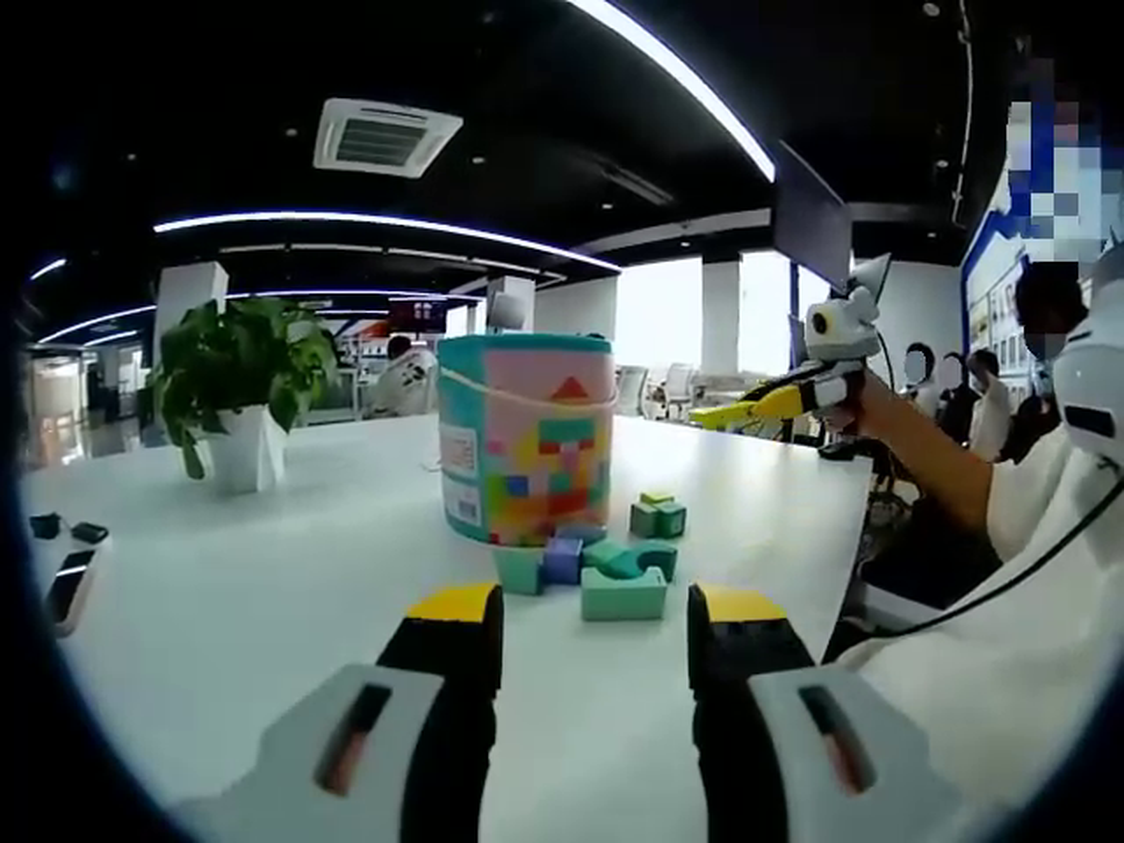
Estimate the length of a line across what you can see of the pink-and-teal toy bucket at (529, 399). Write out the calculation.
Actual size ≈ 16.9 cm
Edges: (441, 439), (610, 439)
Size in the image = 610 - 441 = 169 px
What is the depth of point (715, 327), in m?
4.684
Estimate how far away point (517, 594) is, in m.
0.270
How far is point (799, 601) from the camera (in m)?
0.244
